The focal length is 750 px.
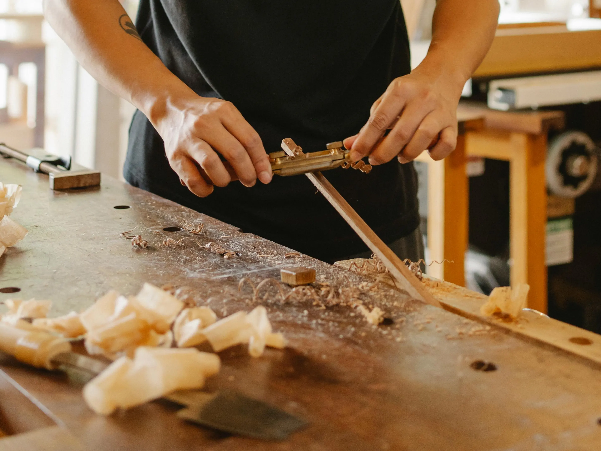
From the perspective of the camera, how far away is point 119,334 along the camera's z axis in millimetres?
702

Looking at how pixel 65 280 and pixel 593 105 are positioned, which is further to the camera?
pixel 593 105

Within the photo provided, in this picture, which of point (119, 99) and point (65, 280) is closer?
point (65, 280)

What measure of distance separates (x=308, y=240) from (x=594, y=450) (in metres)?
0.80

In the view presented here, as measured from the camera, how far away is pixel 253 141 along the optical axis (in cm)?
102

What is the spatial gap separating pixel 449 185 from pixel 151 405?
1.59m

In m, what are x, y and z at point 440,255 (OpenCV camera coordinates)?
(0.40, 0.09, 2.14)

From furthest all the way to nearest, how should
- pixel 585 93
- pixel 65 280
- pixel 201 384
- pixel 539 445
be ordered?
pixel 585 93 > pixel 65 280 > pixel 201 384 > pixel 539 445

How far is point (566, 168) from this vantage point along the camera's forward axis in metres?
2.17

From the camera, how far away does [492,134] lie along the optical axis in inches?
88.6

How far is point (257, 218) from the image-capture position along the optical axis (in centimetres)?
130

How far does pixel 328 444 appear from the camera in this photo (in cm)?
56

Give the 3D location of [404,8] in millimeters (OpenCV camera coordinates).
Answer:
(381, -792, 2732)

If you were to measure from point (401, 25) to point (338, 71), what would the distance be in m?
0.20

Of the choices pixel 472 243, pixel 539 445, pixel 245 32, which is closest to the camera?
pixel 539 445

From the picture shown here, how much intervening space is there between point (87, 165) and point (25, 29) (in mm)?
560

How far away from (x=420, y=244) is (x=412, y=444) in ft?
2.90

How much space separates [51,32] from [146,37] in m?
1.68

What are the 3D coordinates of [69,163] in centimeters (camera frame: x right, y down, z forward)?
(-44, -12, 146)

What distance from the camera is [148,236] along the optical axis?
1100mm

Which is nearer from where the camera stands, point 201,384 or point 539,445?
point 539,445

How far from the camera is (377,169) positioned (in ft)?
4.41

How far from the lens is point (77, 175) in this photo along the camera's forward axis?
4.57ft
